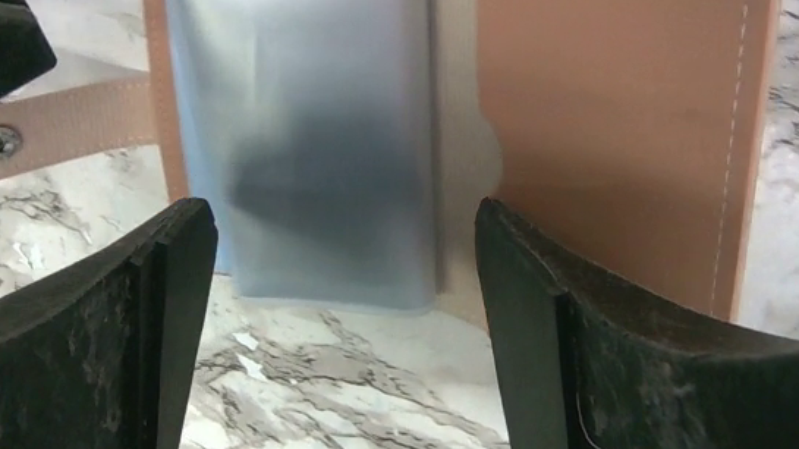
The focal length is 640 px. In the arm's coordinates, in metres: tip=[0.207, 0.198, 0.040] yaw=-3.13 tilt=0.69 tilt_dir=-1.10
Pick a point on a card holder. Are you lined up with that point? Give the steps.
Card holder: at (604, 19)
Spot straight below the gripper: (356, 199)
Offset right in the image ≈ 0.055 m
Offset up in the image ≈ 0.046 m
Image right, in the arm's axes = (cos(yaw), sin(yaw)) = (cos(-3.13), sin(-3.13)) = (-1.000, -0.012)
Image up, in the arm's axes = (-sin(yaw), cos(yaw)) = (0.012, -1.000)
Move = offset right · image right + offset up · image up = 0.055 · (-1.000, -0.012) + 0.046 · (0.012, -1.000) = (-0.054, -0.047) m
New position = tip + move = (0.207, 0.198) + (-0.054, -0.047) = (0.153, 0.151) m
Distance to move = √((-0.054)² + (-0.047)²) = 0.072 m
Lined up (within 0.02 m)? 0.072 ≥ 0.02, so no
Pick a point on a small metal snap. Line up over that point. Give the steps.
Small metal snap: at (0, 140)
Spot straight below the gripper: (356, 199)
Offset right in the image ≈ -0.089 m
Offset up in the image ≈ 0.014 m
Image right, in the arm's axes = (cos(yaw), sin(yaw)) = (cos(-3.13), sin(-3.13)) = (-1.000, -0.012)
Image up, in the arm's axes = (-sin(yaw), cos(yaw)) = (0.012, -1.000)
Move = offset right · image right + offset up · image up = -0.089 · (-1.000, -0.012) + 0.014 · (0.012, -1.000) = (0.089, -0.013) m
New position = tip + move = (0.207, 0.198) + (0.089, -0.013) = (0.296, 0.185) m
Distance to move = √(0.089² + (-0.013)²) = 0.090 m
Already lined up (within 0.02 m)? 0.090 ≥ 0.02, so no
